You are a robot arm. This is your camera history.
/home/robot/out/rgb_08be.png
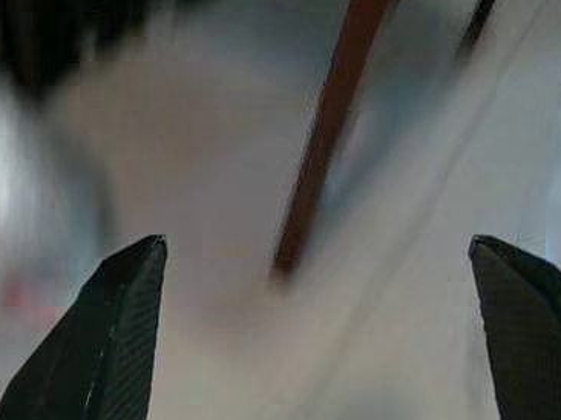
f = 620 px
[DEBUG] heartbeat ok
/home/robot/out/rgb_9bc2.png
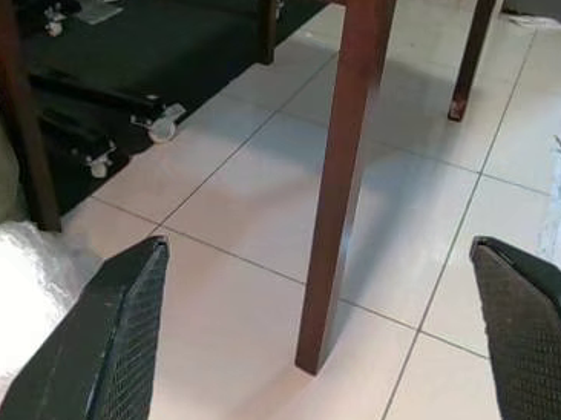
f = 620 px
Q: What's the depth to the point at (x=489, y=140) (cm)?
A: That's 154.8 cm.
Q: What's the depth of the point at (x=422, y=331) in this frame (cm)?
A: Depth: 108.4 cm.
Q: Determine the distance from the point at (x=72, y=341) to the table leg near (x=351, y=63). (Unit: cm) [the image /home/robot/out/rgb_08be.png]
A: Roughly 62.5 cm in a straight line.
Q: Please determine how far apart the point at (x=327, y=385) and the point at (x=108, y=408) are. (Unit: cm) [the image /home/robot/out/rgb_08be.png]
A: 82.3 cm
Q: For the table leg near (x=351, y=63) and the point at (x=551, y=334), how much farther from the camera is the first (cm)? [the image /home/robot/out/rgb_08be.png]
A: Just about 58.7 cm.
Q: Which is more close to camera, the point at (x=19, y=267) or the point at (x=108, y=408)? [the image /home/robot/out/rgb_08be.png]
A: That would be the point at (x=108, y=408).
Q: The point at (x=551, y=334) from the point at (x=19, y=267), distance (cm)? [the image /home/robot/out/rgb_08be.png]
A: The distance is about 71.2 cm.
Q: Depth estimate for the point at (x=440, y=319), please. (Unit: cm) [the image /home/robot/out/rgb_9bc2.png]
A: That's 110.8 cm.
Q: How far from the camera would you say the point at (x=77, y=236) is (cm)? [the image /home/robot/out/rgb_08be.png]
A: 81.8 cm.
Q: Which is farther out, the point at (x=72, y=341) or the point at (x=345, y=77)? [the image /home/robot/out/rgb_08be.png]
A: The point at (x=345, y=77) lies farther out.
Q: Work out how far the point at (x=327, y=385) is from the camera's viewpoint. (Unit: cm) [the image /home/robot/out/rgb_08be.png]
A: Depth: 86.5 cm.
